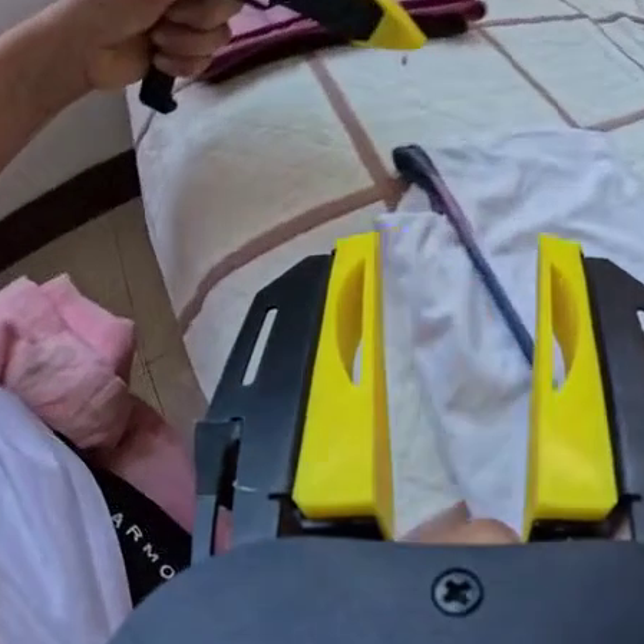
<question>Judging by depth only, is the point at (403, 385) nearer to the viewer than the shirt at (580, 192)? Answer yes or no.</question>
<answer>yes</answer>
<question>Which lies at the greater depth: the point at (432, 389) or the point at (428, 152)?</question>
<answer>point at (428, 152)</answer>
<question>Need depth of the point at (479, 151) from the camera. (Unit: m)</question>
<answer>0.280</answer>
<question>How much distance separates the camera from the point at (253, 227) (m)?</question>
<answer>0.275</answer>
